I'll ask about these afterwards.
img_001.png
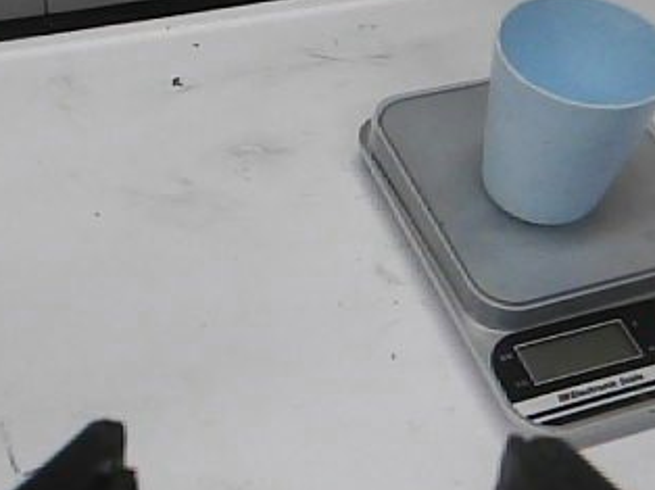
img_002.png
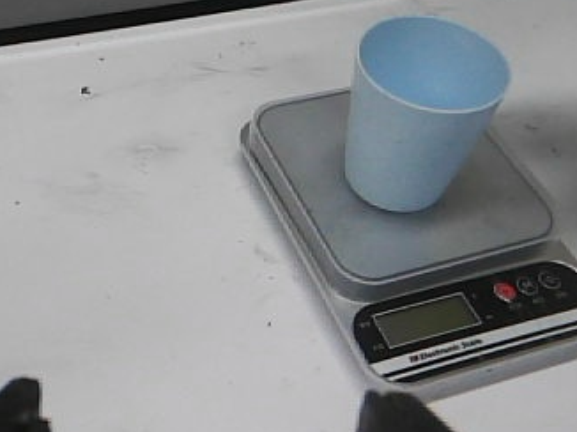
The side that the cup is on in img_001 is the right.
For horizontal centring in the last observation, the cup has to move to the left.
